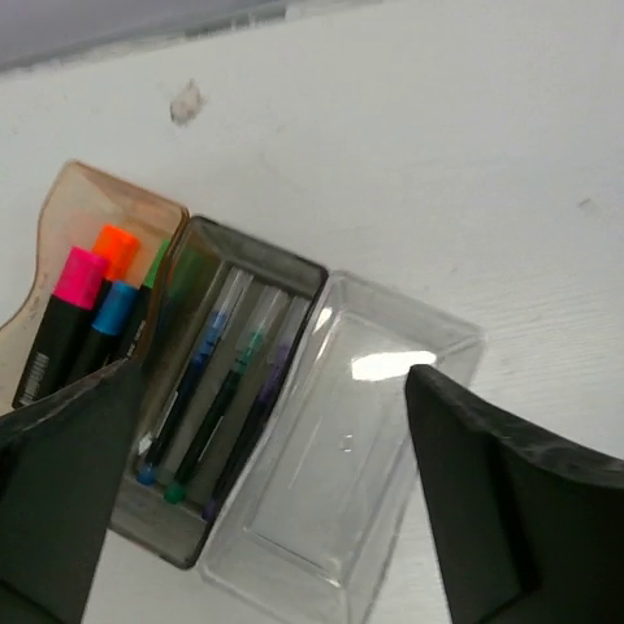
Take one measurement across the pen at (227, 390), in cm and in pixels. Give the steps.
Actual span ≈ 14.1 cm
Endpoints: (171, 502), (278, 289)
Span in pixels = √((278 − 171)² + (502 − 289)²) = 238 px
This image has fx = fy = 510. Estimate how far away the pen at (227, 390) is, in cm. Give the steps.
Distance = focal length × actual span ÷ span in pixels = 510 × 14.1 ÷ 238 = 30.2 cm
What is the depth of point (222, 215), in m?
0.333
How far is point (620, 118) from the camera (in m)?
0.312
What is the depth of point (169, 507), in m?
0.297
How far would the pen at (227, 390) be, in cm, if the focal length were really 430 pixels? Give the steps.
Distance = focal length × actual span ÷ span in pixels = 430 × 14.1 ÷ 238 = 25.5 cm
